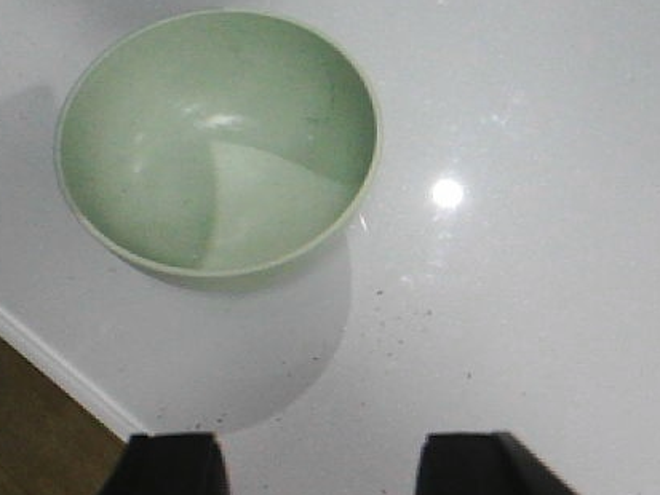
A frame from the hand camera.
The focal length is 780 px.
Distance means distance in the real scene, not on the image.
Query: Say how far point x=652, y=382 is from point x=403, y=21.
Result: Around 22.5 cm.
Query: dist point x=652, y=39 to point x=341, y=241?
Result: They're about 20.5 cm apart.
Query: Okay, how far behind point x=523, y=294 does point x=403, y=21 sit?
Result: by 7.8 cm
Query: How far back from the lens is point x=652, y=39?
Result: That's 42.8 cm.
